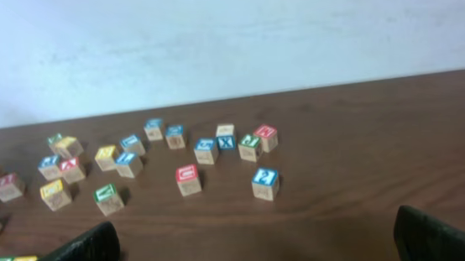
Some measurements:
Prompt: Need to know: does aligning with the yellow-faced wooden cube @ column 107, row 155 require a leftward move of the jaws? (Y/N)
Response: Y

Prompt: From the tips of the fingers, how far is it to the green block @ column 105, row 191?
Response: 370 millimetres

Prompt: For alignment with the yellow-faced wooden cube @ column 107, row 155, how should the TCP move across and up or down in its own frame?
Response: 243 millimetres to the left / 149 millimetres down

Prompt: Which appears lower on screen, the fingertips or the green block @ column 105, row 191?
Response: the fingertips

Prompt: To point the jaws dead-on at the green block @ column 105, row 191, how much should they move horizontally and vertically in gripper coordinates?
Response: 210 millimetres to the left / 164 millimetres down

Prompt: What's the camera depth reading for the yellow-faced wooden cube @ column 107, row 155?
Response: 468 millimetres

